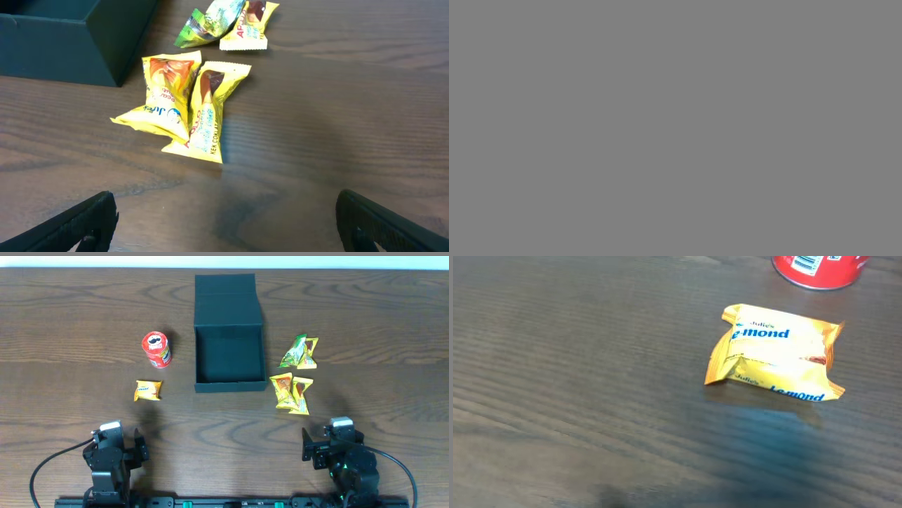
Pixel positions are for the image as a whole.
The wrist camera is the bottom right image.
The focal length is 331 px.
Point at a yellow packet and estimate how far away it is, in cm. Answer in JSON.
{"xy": [775, 353], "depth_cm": 19.0}
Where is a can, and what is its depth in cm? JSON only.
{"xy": [817, 262], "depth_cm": 22.6}
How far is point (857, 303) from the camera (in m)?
0.238
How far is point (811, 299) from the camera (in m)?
0.242
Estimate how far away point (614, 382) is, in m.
0.219
